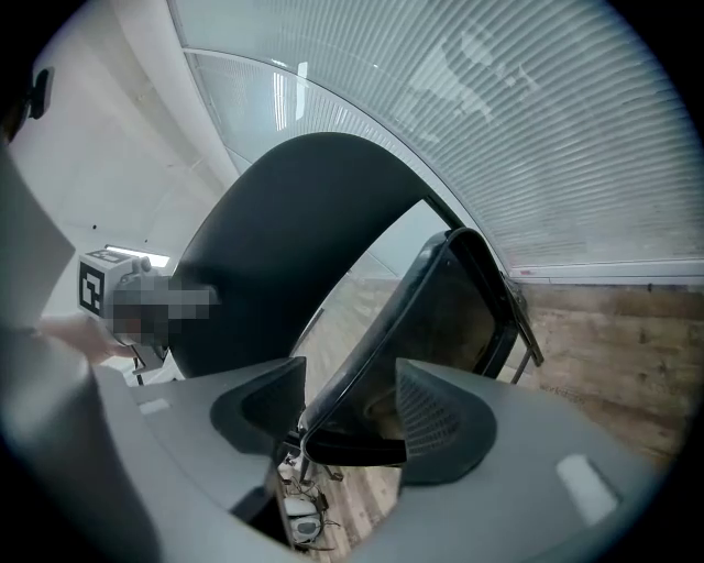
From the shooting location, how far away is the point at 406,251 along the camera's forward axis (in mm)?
1249

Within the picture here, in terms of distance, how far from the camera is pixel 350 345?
6.129ft

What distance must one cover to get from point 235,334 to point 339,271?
153 mm

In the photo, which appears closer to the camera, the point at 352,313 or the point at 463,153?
the point at 463,153

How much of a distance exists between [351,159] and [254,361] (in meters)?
0.288

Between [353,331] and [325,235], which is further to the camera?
[353,331]

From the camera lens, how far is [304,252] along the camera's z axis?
7.82 inches

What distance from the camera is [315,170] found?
180mm

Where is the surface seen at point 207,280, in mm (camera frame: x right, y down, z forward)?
(-169, 2, 161)

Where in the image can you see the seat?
(440, 320)

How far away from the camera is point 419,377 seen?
6.6cm

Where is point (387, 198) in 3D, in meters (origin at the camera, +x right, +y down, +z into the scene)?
(0.051, -0.111, 0.211)

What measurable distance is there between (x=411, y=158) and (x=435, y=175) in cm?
11.2

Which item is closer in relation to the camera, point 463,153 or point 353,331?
point 463,153

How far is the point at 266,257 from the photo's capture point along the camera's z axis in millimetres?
185

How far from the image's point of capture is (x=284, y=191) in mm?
176

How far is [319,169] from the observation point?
7.11 inches

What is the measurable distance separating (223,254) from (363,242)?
0.574 feet
